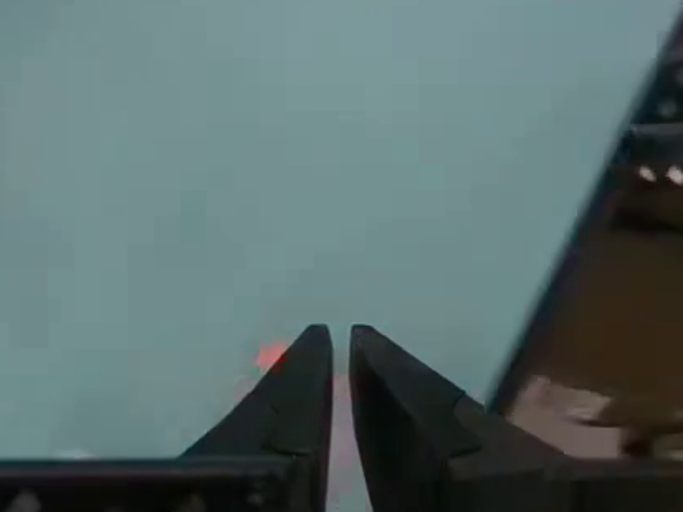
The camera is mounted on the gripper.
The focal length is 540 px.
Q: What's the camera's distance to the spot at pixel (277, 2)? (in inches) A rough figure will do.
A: 11 inches
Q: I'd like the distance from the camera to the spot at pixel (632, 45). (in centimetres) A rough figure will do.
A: 31 centimetres
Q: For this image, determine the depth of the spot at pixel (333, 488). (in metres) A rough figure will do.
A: 0.32 metres
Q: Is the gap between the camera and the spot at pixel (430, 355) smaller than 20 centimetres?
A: No
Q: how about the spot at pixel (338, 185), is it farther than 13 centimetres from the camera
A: Yes
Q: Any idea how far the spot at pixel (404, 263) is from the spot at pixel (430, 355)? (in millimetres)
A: 57 millimetres
